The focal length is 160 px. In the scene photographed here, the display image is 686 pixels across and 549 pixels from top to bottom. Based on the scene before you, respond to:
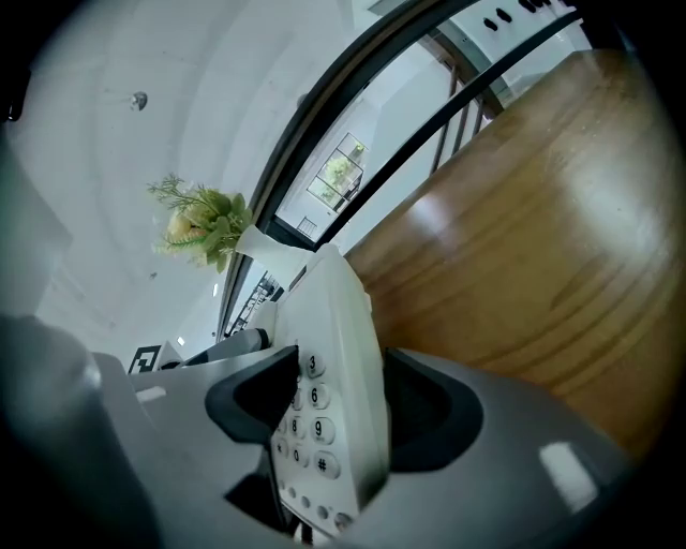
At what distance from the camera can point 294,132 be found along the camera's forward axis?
0.303m

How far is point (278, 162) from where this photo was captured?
0.354 meters

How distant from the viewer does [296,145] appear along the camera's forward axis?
0.318 meters
